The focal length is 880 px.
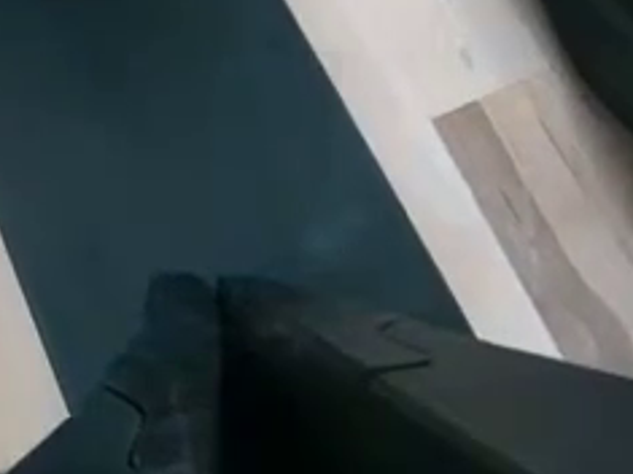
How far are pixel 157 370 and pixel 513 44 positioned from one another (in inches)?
4.71

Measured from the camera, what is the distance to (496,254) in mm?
166

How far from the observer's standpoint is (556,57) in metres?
0.174

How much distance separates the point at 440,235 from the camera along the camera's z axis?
166 millimetres

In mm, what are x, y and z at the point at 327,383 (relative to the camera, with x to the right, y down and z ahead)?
(0, 12, 74)

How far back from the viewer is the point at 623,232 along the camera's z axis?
0.548 ft

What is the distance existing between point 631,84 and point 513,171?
0.079ft

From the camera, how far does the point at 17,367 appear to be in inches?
6.23

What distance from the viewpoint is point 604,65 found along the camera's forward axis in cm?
16.5

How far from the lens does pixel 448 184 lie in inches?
6.61

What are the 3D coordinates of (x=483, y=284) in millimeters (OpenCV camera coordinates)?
(28, 8, 164)

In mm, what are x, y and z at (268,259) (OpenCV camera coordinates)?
(-7, 3, 118)

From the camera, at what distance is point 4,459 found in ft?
0.507

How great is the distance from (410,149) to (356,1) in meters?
0.032

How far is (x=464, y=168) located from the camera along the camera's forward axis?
0.554 ft

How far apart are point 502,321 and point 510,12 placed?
5.9cm
